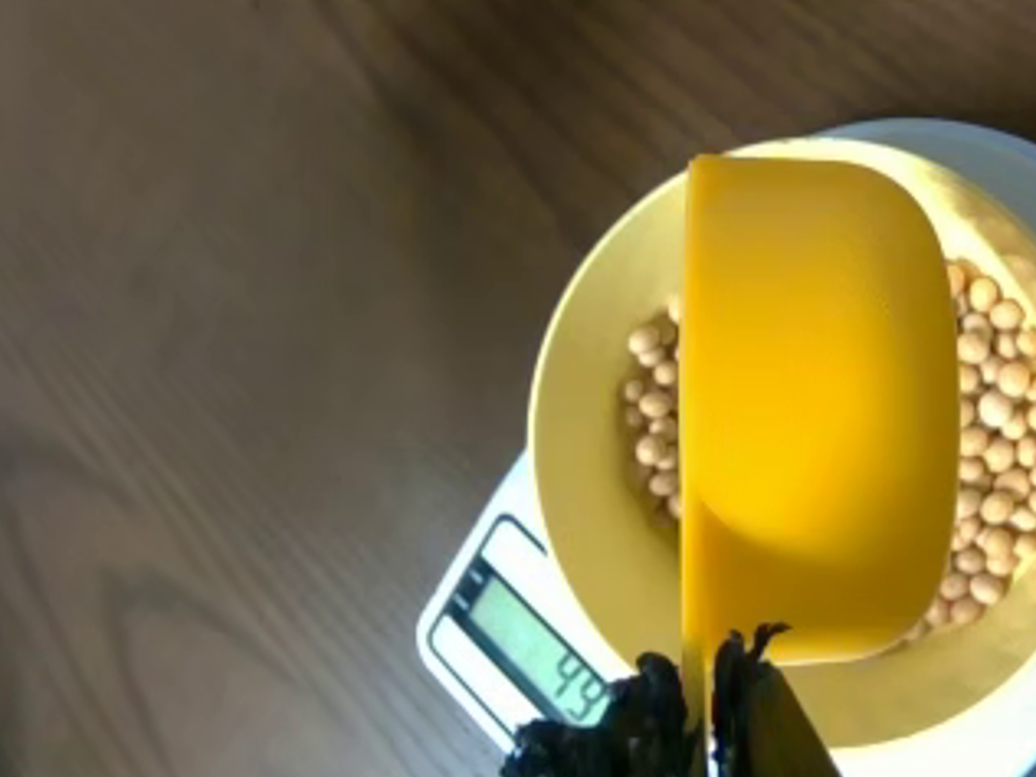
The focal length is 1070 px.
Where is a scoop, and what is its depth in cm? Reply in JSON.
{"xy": [821, 313], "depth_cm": 11.6}
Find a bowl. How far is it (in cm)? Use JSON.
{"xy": [886, 696], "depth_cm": 21.5}
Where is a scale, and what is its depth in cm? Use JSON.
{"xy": [516, 650], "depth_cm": 31.0}
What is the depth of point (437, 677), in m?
0.323
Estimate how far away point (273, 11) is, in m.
0.376
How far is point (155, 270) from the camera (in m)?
0.398
